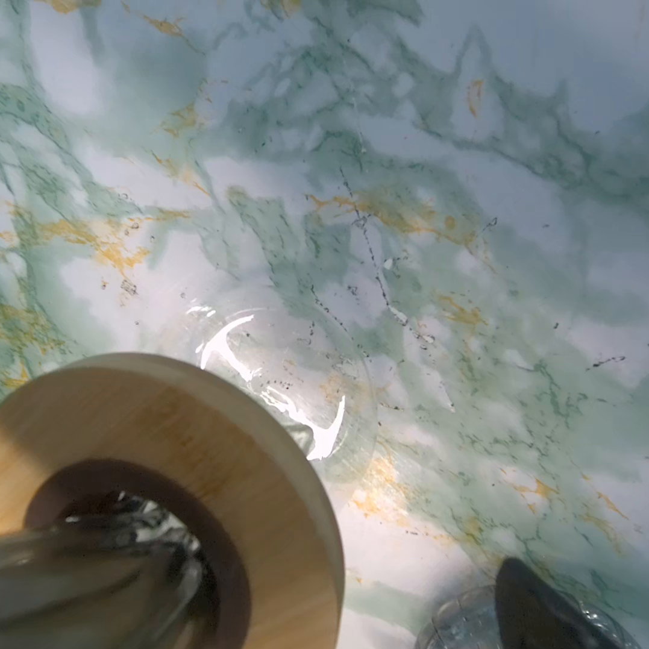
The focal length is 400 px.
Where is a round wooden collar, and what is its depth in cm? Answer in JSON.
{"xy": [134, 420], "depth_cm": 8.7}
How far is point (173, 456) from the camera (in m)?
0.087
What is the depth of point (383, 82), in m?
0.167
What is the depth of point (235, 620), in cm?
9.2
